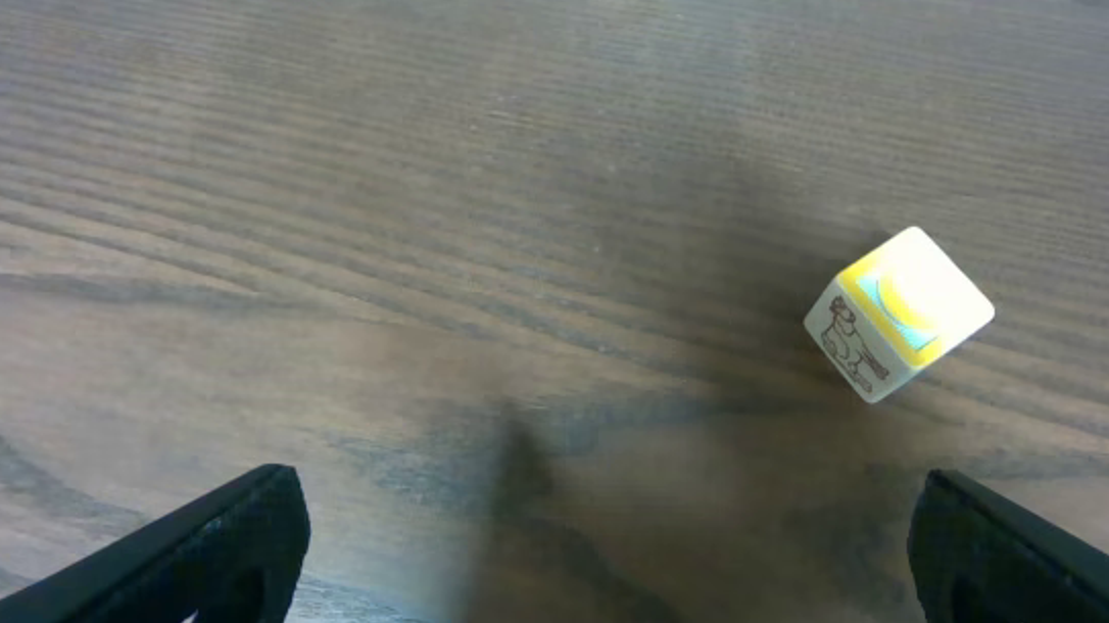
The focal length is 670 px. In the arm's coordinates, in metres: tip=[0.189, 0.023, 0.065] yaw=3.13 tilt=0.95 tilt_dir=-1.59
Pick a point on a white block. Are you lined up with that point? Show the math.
White block: at (899, 309)
Where the gripper would land if it went straight down: (591, 555)
Offset right in the image ≈ 0.074 m
Offset up in the image ≈ 0.054 m
Image right, in the arm's axes = (cos(yaw), sin(yaw)) = (cos(3.13), sin(3.13)) = (-1.000, 0.012)
Image up, in the arm's axes = (-sin(yaw), cos(yaw)) = (-0.012, -1.000)
Move = offset right × image right + offset up × image up = 0.074 × (-1.000, 0.012) + 0.054 × (-0.012, -1.000) = (-0.075, -0.053) m
Goal = tip + move = (0.189, 0.023) + (-0.075, -0.053) = (0.114, -0.030) m
Distance to move = √((-0.075)² + (-0.053)²) = 0.092 m
Lined up (within 0.02 m)? 0.092 ≥ 0.02, so no
